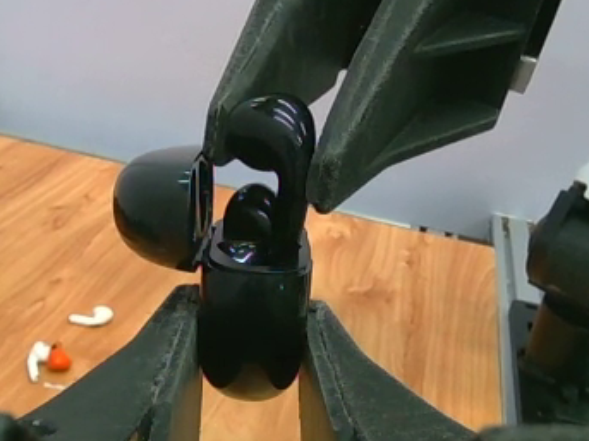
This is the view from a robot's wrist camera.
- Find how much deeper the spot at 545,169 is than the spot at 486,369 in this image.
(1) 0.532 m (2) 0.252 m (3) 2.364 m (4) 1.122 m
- 2
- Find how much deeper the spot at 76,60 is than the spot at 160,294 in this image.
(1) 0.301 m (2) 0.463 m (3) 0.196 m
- 1
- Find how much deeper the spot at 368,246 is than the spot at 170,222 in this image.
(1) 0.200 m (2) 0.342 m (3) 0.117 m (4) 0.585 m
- 4
